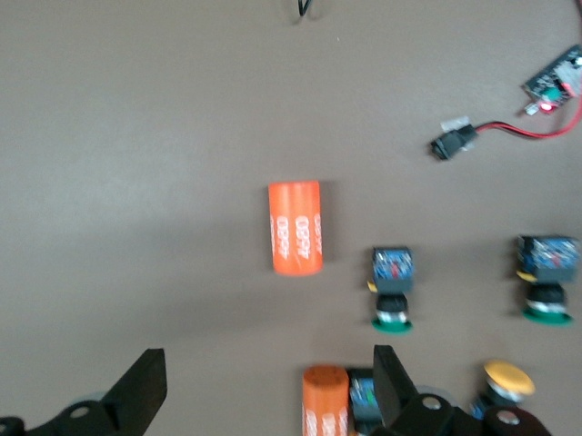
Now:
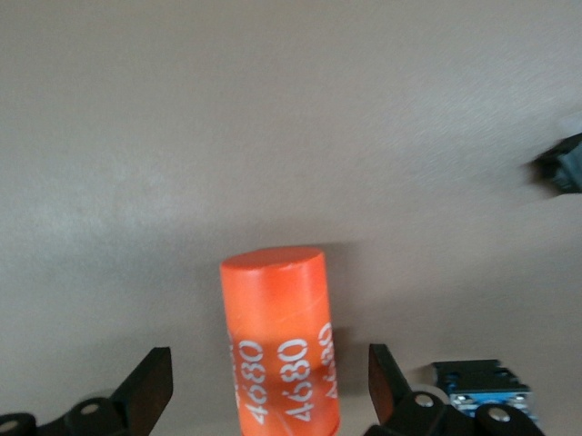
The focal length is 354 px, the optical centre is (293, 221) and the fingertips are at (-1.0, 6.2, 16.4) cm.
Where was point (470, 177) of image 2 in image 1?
[396, 150]
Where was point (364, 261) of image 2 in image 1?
[340, 191]
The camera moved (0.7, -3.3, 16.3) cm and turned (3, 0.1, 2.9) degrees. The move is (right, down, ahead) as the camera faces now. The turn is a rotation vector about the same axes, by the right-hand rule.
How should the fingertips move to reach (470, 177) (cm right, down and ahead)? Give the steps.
Match in image 1: (396, 150)
Lens distortion: small
Without the rotation = (396, 150) rotated by (-3, -0.1, -2.9) degrees = (391, 164)
Shift in x = 391 - 470 = -79 px
Pixels from centre = 391 - 293 = 98 px
Depth = (focal length × move right - pixels from centre × move ahead) / shift = (354 × 0.7 - 98 × 16.3) / (-79) = (247.8 - 1597.4) / (-79) = -1349.6 / (-79) = 17.1 cm
Right of the camera = (x - centre x) × depth / focal length = (470 - 293) × 17.1 / 354 = 8.6 cm
Down from the camera = (y - centre y) × depth / focal length = (177 - 221) × 17.1 / 354 = -2.1 cm
From the fingertips = (right, down, depth) - fingertips = (8.6, -2.1, 17.1) - (-1.0, 6.2, 16.4) = (9.6, -8.3, 0.7) cm
Would closing now pinch that exact spot? no
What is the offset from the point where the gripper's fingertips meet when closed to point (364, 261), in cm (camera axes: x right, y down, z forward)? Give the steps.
Match in image 1: (340, 191)
Lens distortion: small
Without the rotation = (340, 191) rotated by (-3, -0.1, -2.9) degrees = (338, 207)
Shift in y = 207 - 261 = -54 px
Pixels from centre = 207 - 221 = -14 px
Depth = (focal length × move down - pixels from centre × move ahead) / shift = (354 × (-3.3) - (-14) × 16.3) / (-54) = (-1168.2 - (-228.2)) / (-54) = -940 / (-54) = 17.4 cm
Right of the camera = (x - centre x) × depth / focal length = (364 - 293) × 17.4 / 354 = 3.5 cm
Down from the camera = (y - centre y) × depth / focal length = (261 - 221) × 17.4 / 354 = 2.0 cm
From the fingertips = (right, down, depth) - fingertips = (3.5, 2.0, 17.4) - (-1.0, 6.2, 16.4) = (4.5, -4.2, 1.0) cm
Would closing now pinch that exact spot? no
